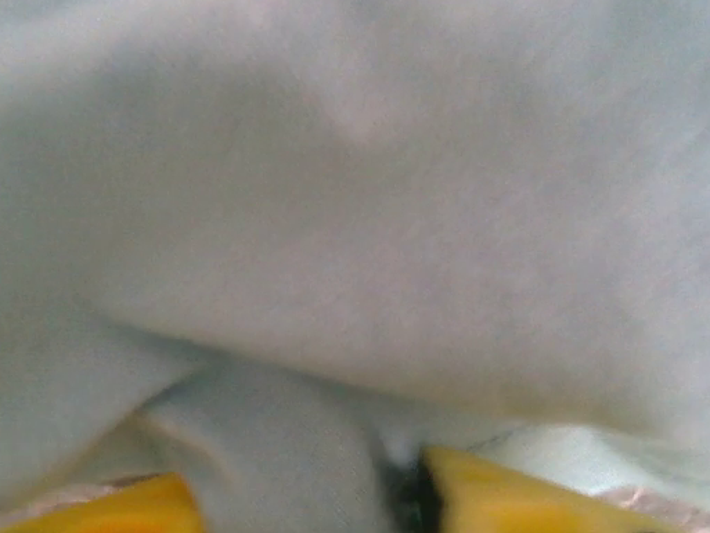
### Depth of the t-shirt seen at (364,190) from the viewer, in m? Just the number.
0.071

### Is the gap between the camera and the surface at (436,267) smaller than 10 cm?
Yes.

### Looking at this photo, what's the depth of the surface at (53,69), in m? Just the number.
0.062

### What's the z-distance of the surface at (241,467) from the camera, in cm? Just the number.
7.1

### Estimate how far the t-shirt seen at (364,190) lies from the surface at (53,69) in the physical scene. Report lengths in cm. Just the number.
4.0

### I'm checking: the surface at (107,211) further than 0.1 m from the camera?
No.

